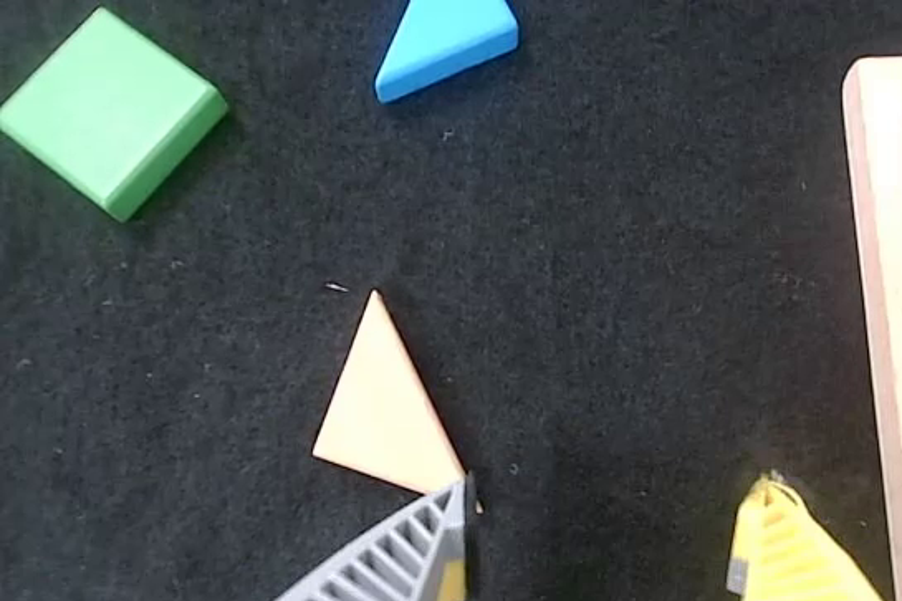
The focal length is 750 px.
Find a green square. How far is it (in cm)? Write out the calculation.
Position in the image: (115, 108)
Edges: (45, 60), (179, 164)
Span in pixels = √((179 - 45)² + (164 - 60)²) = 170 px
Physical span ≈ 3.7 cm
Depth = focal length × physical span / span in pixels = 750 × 3.7 / 170 = 16.3 cm
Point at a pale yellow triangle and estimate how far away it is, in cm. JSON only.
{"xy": [384, 406], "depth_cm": 14.5}
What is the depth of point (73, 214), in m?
0.164
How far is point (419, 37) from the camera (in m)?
0.165
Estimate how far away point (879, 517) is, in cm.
14.7
